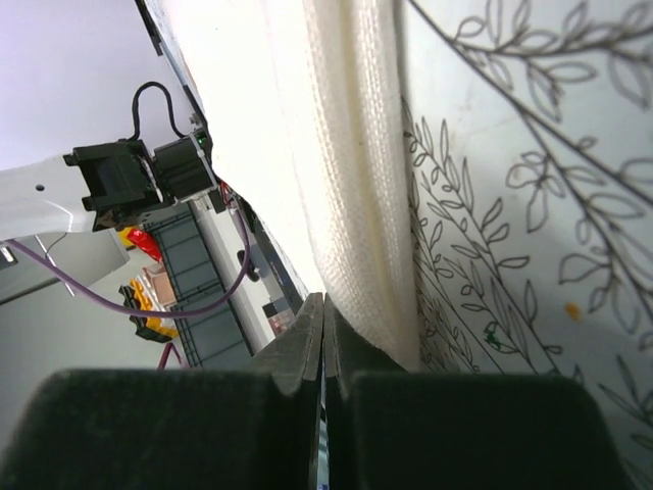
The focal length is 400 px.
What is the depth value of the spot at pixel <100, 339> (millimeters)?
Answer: 2581 mm
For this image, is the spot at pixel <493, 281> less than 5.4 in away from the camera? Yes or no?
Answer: yes
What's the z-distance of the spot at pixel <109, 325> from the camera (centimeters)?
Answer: 261.9 cm
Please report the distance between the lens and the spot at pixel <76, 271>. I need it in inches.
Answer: 41.5 in
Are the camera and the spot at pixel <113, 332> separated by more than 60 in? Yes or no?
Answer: yes
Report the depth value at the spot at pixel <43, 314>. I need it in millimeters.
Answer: 2659 mm
